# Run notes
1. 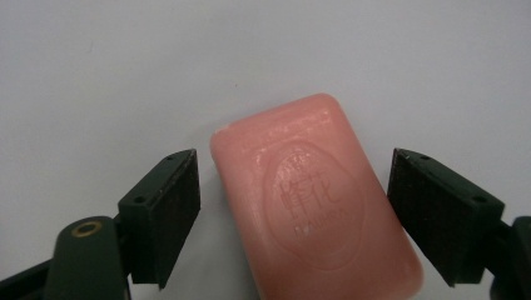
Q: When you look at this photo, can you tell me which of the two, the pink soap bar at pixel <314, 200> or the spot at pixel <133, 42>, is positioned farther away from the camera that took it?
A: the spot at pixel <133, 42>
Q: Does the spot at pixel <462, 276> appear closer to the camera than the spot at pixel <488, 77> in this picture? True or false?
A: true
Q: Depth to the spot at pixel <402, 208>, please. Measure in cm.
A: 8.8 centimetres
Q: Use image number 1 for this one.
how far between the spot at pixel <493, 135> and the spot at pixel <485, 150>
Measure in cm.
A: 0.9 centimetres
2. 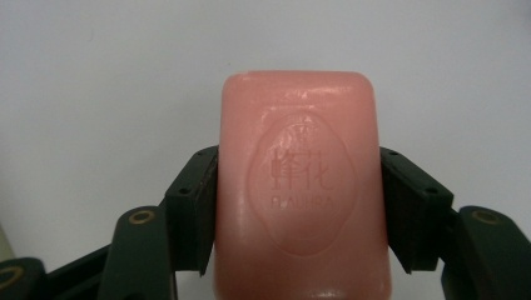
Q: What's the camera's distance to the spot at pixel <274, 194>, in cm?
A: 7.2 centimetres
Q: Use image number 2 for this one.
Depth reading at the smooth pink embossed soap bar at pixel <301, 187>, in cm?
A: 7.2 centimetres
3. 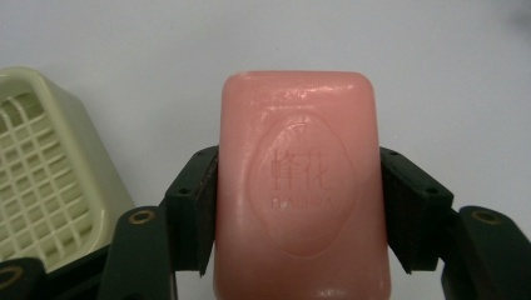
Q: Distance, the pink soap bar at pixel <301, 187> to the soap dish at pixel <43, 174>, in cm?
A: 15.1 centimetres
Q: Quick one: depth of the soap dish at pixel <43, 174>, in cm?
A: 14.7 centimetres
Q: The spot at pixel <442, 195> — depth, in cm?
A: 6.4 centimetres
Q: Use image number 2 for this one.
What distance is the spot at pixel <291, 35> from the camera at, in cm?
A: 15.4 centimetres
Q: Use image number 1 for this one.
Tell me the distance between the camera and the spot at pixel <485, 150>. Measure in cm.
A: 12.3 centimetres
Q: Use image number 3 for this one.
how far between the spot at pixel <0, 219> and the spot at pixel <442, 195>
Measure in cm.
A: 19.5 centimetres
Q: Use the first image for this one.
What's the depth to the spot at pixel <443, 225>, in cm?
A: 7.2 centimetres
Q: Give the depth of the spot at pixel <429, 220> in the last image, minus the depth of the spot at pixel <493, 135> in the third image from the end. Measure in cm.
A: -5.9 centimetres
